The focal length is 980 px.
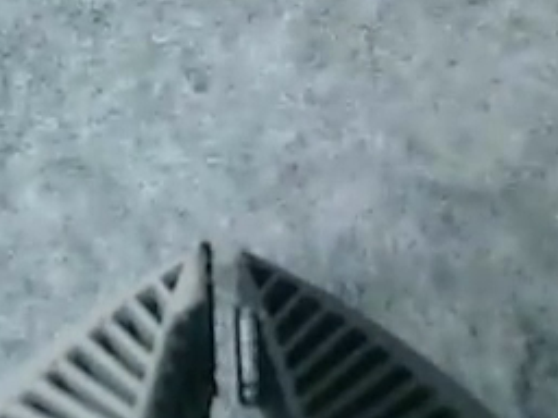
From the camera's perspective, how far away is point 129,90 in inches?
7.35

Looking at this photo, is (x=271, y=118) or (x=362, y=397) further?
(x=271, y=118)

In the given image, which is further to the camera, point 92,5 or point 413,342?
point 92,5

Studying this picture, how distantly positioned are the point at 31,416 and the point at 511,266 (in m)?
0.102

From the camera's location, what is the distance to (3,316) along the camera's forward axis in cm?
16.8

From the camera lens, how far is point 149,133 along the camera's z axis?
18.3 cm

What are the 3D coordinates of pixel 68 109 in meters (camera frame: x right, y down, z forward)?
(-0.039, -0.019, 0.184)

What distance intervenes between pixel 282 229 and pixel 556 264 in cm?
5.0

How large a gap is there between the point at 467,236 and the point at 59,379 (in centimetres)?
9.3

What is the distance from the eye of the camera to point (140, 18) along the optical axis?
7.62 inches

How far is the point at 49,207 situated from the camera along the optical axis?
0.177 metres

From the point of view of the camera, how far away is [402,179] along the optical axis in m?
0.182

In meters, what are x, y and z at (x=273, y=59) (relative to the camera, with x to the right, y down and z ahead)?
(-0.001, -0.029, 0.191)

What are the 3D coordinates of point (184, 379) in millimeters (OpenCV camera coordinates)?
(-11, 19, 112)

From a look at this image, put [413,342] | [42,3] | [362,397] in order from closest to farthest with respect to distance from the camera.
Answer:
[362,397] → [413,342] → [42,3]

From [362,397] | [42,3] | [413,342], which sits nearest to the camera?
[362,397]

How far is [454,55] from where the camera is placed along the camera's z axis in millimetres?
194

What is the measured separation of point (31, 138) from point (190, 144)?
1.13 inches

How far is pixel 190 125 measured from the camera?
18.4 cm

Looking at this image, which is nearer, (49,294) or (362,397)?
(362,397)

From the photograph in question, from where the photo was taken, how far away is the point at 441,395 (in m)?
0.100

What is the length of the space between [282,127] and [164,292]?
72mm

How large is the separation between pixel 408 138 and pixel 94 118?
0.059 metres
